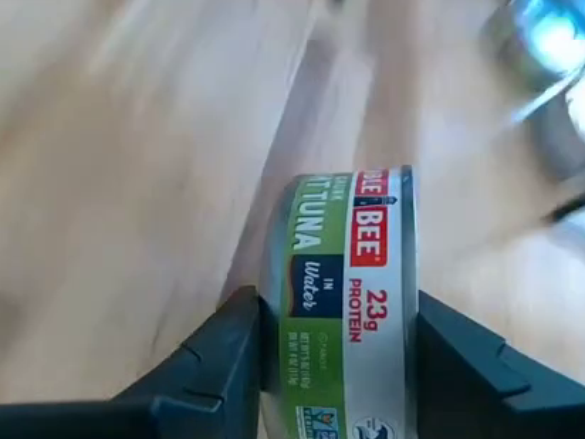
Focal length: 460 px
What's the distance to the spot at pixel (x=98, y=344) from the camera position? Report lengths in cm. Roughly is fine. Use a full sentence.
From the viewpoint of this photo, the spot at pixel (x=98, y=344) is 15 cm away.
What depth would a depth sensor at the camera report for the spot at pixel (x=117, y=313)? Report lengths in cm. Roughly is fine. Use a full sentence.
In camera coordinates, the spot at pixel (x=117, y=313) has a depth of 16 cm.
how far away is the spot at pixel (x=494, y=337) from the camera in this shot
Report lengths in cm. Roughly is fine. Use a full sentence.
The spot at pixel (x=494, y=337) sits 8 cm from the camera.
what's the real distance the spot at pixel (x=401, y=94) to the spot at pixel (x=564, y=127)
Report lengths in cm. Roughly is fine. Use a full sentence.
As the crow flies, the spot at pixel (x=401, y=94) to the spot at pixel (x=564, y=127) is 13 cm.
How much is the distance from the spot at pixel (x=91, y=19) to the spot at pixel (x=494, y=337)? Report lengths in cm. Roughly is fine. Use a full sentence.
The vector from the spot at pixel (x=91, y=19) to the spot at pixel (x=494, y=337) has a length of 21 cm.
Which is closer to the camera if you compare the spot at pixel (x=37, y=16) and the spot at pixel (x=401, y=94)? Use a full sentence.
Of the spot at pixel (x=37, y=16) and the spot at pixel (x=401, y=94), nearest the camera position is the spot at pixel (x=37, y=16).
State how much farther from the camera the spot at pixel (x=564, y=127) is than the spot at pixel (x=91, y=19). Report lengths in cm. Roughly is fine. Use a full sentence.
Subtracting the depth of the spot at pixel (x=91, y=19) from that of the spot at pixel (x=564, y=127) gives 12 cm.
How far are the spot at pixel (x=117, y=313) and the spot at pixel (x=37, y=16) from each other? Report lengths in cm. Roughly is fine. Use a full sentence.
The estimated distance from the spot at pixel (x=37, y=16) to the spot at pixel (x=117, y=313) is 13 cm.
